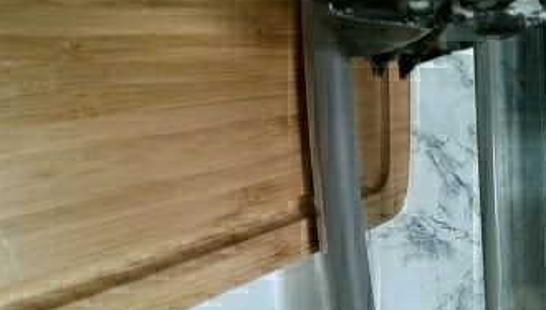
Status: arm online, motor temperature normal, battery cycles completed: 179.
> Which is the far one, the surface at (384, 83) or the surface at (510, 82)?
The surface at (510, 82)
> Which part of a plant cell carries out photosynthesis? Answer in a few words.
The chloroplast
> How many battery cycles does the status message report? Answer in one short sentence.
The status message reports 179 battery cycles completed.
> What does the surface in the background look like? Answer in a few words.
White with grey marbling
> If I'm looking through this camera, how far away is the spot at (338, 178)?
Approximately 18.4 centimeters
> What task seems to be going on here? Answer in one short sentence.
The gripper seems to be reaching over or handling a board.
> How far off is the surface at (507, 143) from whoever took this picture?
Approximately 30.8 centimeters
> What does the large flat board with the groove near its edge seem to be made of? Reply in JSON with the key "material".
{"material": "wood or bamboo"}
